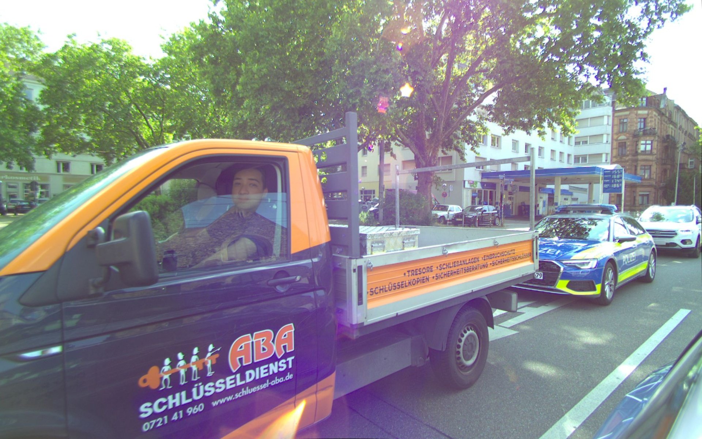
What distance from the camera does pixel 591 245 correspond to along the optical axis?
19.4ft

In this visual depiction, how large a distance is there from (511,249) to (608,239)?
3982mm

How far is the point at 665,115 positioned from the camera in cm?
5669

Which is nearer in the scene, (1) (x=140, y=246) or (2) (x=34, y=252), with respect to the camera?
(2) (x=34, y=252)

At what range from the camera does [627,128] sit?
5458cm

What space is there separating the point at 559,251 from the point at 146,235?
6.13 metres

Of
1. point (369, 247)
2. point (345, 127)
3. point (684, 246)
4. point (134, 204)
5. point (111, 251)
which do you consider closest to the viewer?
point (134, 204)

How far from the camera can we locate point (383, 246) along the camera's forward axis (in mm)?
5138

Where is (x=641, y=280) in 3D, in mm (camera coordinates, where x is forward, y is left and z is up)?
(7626, -6209, -1325)

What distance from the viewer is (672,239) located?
453 inches

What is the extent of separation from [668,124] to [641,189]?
14471 mm

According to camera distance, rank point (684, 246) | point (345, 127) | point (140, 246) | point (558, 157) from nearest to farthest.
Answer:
1. point (140, 246)
2. point (345, 127)
3. point (684, 246)
4. point (558, 157)

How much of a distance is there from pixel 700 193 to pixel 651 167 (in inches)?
261

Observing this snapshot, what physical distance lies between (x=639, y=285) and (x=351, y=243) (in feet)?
20.8

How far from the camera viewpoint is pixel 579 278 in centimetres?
558

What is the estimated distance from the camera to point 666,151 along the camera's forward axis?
56749 millimetres

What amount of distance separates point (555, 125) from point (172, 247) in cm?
2420

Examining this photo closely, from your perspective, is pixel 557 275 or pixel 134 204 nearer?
pixel 134 204

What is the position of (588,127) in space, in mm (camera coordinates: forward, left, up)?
(56785, -37926, 13199)

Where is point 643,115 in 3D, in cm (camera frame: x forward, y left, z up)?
(5339, -4371, 1415)

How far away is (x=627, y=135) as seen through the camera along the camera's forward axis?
5412 cm

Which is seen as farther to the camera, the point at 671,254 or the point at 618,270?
the point at 671,254

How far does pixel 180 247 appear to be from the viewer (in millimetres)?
2089
